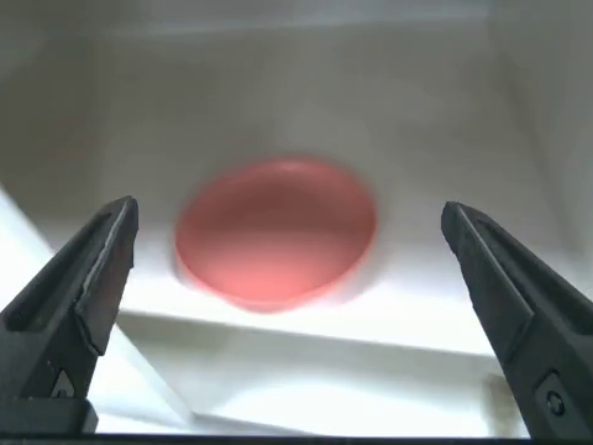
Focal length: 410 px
Along the camera's viewing axis, the cabinet shelf near 388,340 is 12.3 in out.
Along the camera's viewing axis, the surface at 499,282 is 3.9 in out.
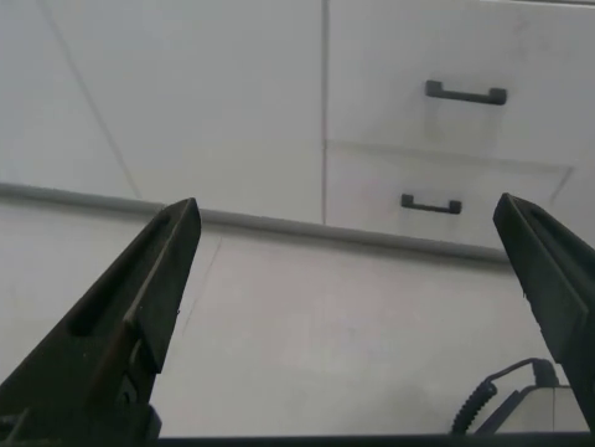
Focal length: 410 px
Along the camera's viewing axis, the surface at 190,73 is 24.3 in out.
Along the camera's viewing axis, the drawers near 520,49 is 19.4 in out.
